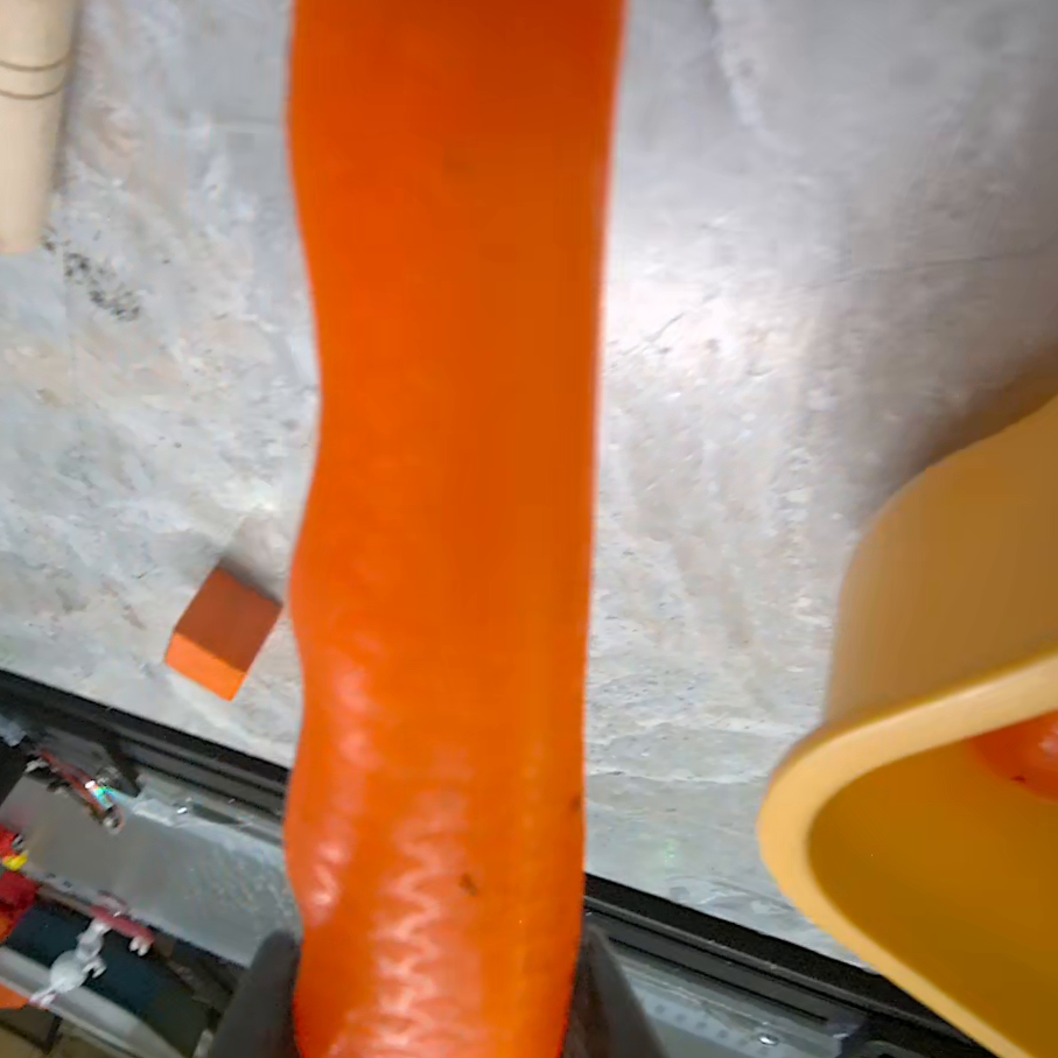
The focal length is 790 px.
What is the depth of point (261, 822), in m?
0.47
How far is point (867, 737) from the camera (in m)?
0.11
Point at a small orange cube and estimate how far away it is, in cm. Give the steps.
Location: (229, 623)
Endpoints: (194, 681), (248, 586)
Span in pixels = √((248 − 194)² + (681 − 586)²) = 109 px
Real span ≈ 3.8 cm
Distance = focal length × real span / span in pixels = 790 × 3.8 / 109 = 27.5 cm
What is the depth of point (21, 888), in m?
1.09
